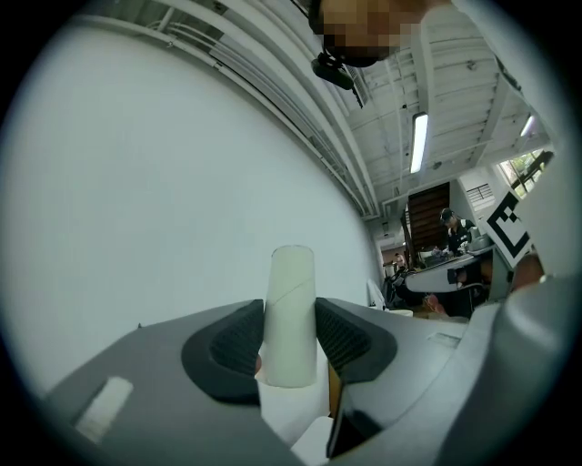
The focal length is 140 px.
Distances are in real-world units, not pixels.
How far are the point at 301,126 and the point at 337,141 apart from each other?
409 mm

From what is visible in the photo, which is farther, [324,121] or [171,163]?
[324,121]

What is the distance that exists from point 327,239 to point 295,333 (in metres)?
1.13

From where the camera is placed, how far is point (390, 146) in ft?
5.41

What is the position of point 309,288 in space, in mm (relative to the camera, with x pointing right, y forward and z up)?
(14, 100, -44)

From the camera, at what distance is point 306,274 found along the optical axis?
0.340ft

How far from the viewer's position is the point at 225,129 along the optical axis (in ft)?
1.79

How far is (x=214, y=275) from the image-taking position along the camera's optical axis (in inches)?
15.03

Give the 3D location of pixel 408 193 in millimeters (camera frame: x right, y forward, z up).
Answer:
(2806, 2641, 890)

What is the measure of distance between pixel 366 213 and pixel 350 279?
252.6 cm

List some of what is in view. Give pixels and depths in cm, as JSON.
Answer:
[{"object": "tube", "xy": [292, 306], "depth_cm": 8.9}]

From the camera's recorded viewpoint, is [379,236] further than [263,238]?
Yes

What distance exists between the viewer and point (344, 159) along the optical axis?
1.52 m

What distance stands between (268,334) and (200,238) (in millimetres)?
393

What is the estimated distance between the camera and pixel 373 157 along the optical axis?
6.221ft

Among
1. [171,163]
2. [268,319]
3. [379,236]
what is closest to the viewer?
[268,319]

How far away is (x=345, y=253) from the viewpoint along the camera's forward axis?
1497mm

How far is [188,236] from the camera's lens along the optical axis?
348mm
